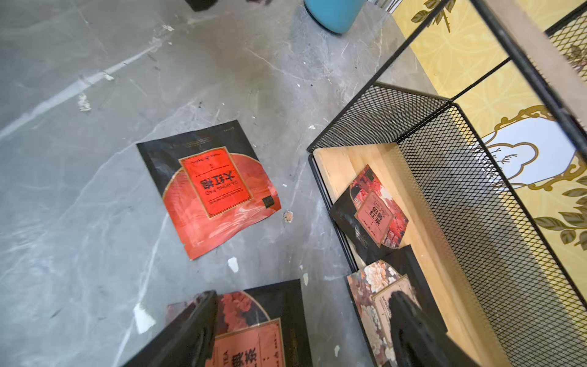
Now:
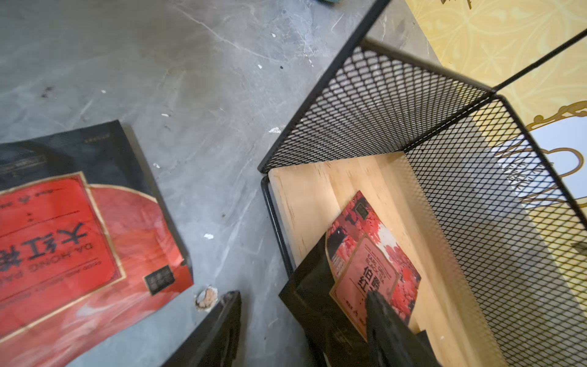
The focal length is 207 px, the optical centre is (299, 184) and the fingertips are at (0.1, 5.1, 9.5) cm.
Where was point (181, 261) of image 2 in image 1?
[275, 194]
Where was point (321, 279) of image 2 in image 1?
[349, 208]
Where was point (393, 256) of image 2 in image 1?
[390, 205]
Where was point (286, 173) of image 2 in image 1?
[324, 151]
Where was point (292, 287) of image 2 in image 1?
[334, 210]
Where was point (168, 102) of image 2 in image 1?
[253, 110]
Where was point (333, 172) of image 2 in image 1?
[351, 153]
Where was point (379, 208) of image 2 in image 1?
[380, 176]
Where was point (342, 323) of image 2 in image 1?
[362, 231]
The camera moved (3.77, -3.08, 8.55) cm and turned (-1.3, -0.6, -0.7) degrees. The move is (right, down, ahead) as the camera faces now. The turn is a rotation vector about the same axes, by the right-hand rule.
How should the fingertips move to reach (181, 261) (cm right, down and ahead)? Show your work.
In image 1: (275, 194)
Lens distortion: small
Corrected for the turn = (275, 194) rotated by (1.3, 0.6, 0.7) degrees = (277, 189)
Disparity in x = 277 − 181 = 96 px
Pixels from centre = 277 − 299 = -22 px
Depth = (focal length × move right − pixels from centre × move ahead) / disparity = (207 × 3.77 − (-22) × 8.55) / 96 = (780.39 − (-188.1)) / 96 = 968.49 / 96 = 10.1 cm
Right of the camera ≈ -5.8 cm
Down from the camera ≈ 3.5 cm
From the fingertips = (right, down, depth) − fingertips = (-5.8, 3.5, 10.1) − (0.1, 5.1, 9.5) = (-5.9, -1.6, 0.6) cm
Between the fingers? no
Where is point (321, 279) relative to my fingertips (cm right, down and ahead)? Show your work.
In image 1: (349, 208)
Lens distortion: small
Corrected for the turn = (349, 208) rotated by (1.3, 0.6, 0.7) degrees = (351, 204)
Disparity in y = 204 − 279 = -75 px
Pixels from centre = 204 − 184 = 20 px
Depth = (focal length × move down − pixels from centre × move ahead) / disparity = (207 × (-3.08) − 20 × 8.55) / (-75) = (-637.56 − 171) / (-75) = -808.56 / (-75) = 10.8 cm
Right of the camera ≈ 1.2 cm
Down from the camera ≈ 4.6 cm
From the fingertips = (right, down, depth) − fingertips = (1.2, 4.6, 10.8) − (0.1, 5.1, 9.5) = (1.1, -0.5, 1.3) cm
Between the fingers? maybe
